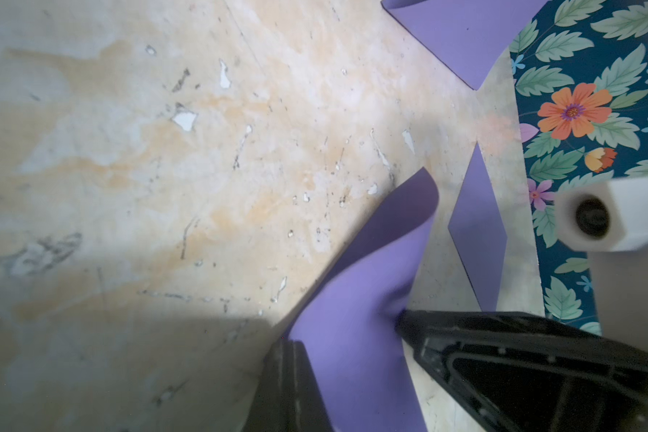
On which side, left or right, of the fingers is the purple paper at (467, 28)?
Right, as far as I can tell.
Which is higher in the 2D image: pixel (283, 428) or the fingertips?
The fingertips are higher in the 2D image.
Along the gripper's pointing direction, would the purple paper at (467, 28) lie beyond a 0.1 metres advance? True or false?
true
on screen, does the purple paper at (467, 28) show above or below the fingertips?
The purple paper at (467, 28) appears above the fingertips in the 2D image.
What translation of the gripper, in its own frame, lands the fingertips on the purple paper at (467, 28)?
You'd move 0.168 metres to the right, 0.132 metres up and 0.219 metres forward.
